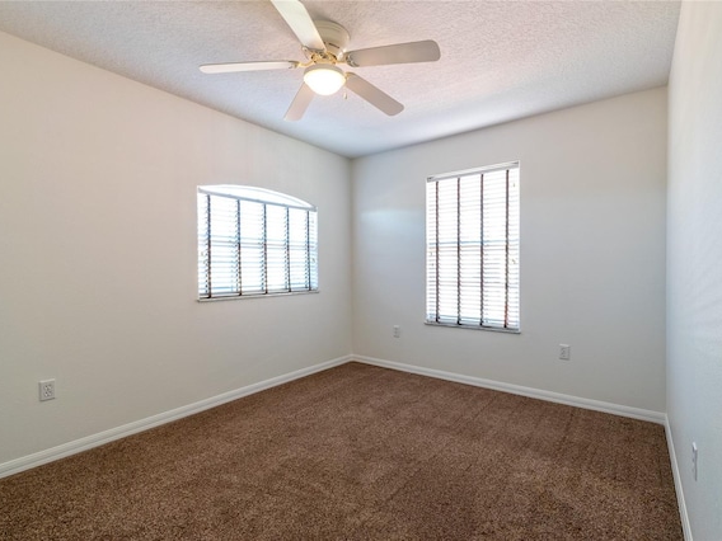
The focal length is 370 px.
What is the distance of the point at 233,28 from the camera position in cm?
214

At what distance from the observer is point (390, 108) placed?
240 cm

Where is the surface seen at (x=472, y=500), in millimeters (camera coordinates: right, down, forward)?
(586, 1210, 1945)

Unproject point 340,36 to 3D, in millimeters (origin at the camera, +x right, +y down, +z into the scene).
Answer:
(-115, -1323, 2109)

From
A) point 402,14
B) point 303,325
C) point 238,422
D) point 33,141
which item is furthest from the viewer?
point 303,325

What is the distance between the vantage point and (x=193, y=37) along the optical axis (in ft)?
7.31

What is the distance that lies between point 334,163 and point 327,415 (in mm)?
2916

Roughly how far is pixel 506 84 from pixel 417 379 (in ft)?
9.45

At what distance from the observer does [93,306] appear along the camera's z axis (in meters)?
2.63

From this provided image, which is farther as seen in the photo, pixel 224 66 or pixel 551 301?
pixel 551 301

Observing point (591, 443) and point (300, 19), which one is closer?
point (300, 19)

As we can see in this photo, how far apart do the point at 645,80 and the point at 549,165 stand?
2.82 ft

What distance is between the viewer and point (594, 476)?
2.13m

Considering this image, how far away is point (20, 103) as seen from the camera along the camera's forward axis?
2.32 m

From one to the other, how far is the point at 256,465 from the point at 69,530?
0.90 m

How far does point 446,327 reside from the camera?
13.1ft

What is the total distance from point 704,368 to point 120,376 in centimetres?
336

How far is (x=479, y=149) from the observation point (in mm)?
3701

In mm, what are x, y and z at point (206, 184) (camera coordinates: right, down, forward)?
(-1338, -747, 3281)

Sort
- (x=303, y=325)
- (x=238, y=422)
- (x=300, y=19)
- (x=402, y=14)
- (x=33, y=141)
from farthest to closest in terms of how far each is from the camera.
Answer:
(x=303, y=325)
(x=238, y=422)
(x=33, y=141)
(x=402, y=14)
(x=300, y=19)

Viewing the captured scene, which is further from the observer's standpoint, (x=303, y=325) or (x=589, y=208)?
(x=303, y=325)

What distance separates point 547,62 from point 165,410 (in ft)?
12.5

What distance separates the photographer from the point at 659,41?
7.25 ft
